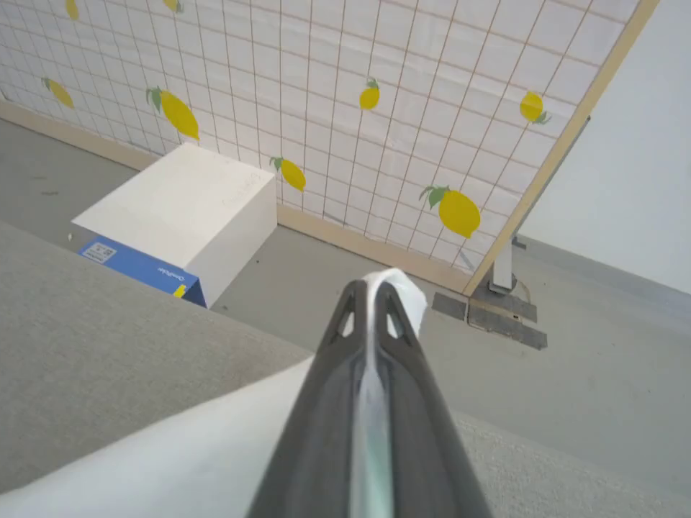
Operator: From the camera, how far is the point at (623, 178), in metres? Roughly is fine. Format: JSON
Robot: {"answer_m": 0.66}
Operator: Is the point at (417, 39) further back in the scene than the point at (355, 239)? Format: JSON
Robot: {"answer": false}
Operator: Compute the depth of the point at (94, 339) in camera coordinates. I need it in metres. Roughly is fine. Format: JSON
Robot: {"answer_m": 0.24}
Operator: Camera distance of the point at (561, 115), in metres? Roughly is fine. Format: JSON
Robot: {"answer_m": 0.48}
Operator: is the point at (55, 299) behind the point at (472, 104) depth-wise
Format: JSON
Robot: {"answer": false}
Operator: Estimate the distance that separates the point at (417, 39) and the point at (55, 299). I need it in metres. Roughly is fine. Format: JSON
Robot: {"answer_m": 0.51}
Operator: If you stretched a string from the point at (623, 178) straight to the point at (472, 104), how long would it be, in metres? Roughly is fine. Format: JSON
Robot: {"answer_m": 0.39}
